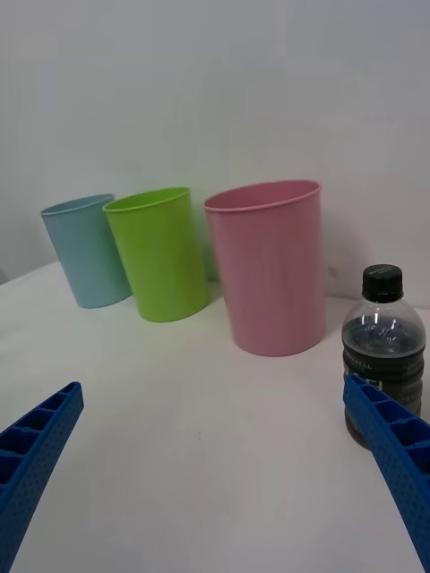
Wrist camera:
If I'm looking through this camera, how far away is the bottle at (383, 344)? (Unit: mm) It's about 290 mm away.
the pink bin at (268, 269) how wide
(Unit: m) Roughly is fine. Best guess: 0.14 m.
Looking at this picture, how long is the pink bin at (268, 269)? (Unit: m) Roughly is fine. around 0.26 m
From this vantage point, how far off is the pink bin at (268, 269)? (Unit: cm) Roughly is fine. 45 cm, roughly.
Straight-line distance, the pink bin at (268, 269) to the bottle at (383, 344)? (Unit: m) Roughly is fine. I'd say 0.19 m.
